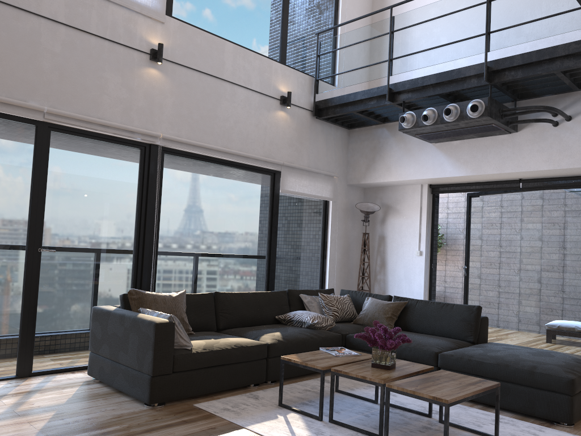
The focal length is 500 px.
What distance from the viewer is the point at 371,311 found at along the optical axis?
521 cm

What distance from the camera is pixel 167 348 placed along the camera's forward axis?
3436mm

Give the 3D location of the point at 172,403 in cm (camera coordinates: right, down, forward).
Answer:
(-82, 124, 351)

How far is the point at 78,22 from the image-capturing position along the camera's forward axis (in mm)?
4224

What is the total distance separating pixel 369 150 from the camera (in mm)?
6574

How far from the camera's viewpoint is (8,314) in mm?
3908

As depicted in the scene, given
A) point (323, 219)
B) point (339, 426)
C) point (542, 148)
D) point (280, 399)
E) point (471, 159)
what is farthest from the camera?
point (323, 219)

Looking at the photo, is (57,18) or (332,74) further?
(332,74)

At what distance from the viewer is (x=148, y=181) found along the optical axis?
4729 millimetres

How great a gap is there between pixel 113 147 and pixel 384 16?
175 inches

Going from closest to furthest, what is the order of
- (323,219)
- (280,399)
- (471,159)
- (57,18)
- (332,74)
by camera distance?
(280,399) < (57,18) < (471,159) < (332,74) < (323,219)

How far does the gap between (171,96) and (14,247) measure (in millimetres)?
1968

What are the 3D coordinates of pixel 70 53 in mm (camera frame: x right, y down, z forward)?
(-1829, -1428, 4176)

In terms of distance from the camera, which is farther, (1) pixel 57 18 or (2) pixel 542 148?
(2) pixel 542 148

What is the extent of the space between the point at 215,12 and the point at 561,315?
5.04 m

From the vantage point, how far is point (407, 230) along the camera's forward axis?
21.5 feet

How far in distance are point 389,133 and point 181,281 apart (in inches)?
126

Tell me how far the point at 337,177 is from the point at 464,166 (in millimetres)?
1651

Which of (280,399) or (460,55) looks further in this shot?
(460,55)

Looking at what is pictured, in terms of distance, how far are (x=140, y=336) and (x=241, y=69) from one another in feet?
10.6

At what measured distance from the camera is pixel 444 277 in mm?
9561

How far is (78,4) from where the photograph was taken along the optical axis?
166 inches

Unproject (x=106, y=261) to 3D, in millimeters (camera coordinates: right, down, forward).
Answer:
(-1642, 323, 4487)
